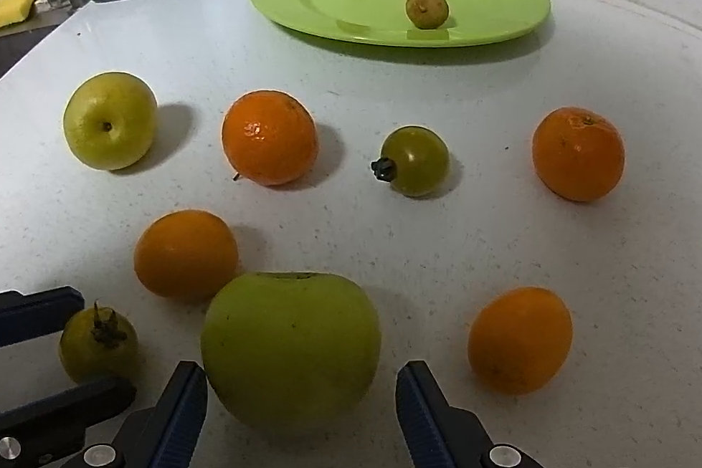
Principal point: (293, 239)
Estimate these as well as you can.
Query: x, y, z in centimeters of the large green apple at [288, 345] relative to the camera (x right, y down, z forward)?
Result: [-0.3, 2.2, 10.2]
